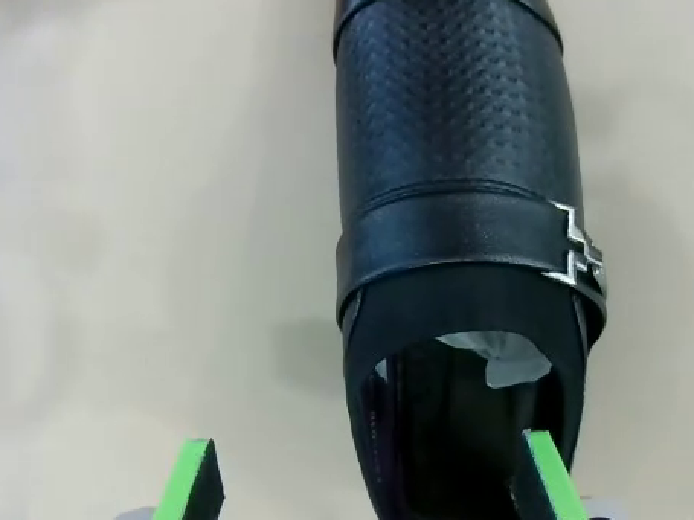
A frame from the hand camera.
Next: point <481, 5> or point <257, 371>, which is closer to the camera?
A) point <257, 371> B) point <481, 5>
B
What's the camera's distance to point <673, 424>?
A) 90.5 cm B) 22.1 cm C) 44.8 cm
B
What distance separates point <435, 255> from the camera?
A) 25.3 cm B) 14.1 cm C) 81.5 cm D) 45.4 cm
B
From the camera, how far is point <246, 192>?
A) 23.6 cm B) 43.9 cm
A
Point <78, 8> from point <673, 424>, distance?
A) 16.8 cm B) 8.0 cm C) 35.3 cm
C
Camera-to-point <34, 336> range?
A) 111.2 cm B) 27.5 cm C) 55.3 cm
B
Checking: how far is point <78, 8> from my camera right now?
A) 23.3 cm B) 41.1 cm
A
